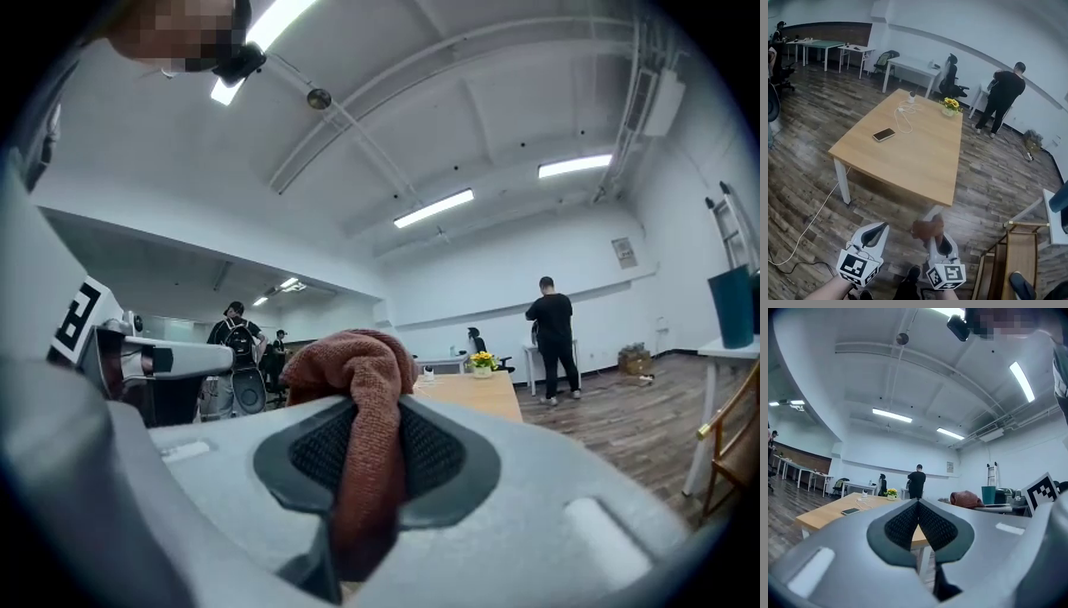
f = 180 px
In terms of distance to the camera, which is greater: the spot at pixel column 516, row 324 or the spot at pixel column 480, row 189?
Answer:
The spot at pixel column 516, row 324
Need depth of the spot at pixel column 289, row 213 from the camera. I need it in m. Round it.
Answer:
2.4 m
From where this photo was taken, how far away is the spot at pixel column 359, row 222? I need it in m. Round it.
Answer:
3.2 m
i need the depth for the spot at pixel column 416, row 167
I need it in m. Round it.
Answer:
2.2 m
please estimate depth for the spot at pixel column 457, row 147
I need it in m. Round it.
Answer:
1.8 m
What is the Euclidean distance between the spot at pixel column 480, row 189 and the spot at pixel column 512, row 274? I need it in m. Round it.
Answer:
1.5 m
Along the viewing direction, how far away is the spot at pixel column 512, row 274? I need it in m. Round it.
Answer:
2.8 m
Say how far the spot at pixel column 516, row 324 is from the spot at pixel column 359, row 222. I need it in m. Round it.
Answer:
3.4 m
